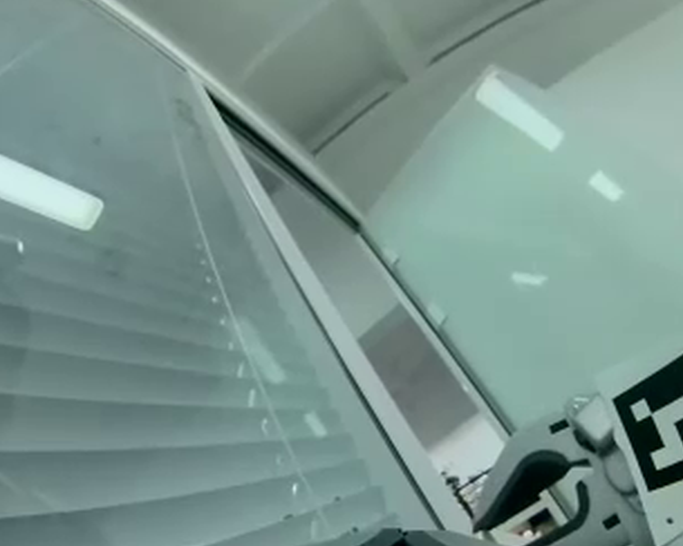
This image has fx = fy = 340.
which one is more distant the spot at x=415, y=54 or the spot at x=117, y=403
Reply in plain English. Between the spot at x=415, y=54 and the spot at x=117, y=403, the object deeper in the scene is the spot at x=415, y=54.
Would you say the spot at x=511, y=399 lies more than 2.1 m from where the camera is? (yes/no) no
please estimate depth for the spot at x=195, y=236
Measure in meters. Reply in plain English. The camera sees the spot at x=195, y=236 at a depth of 0.318 m.
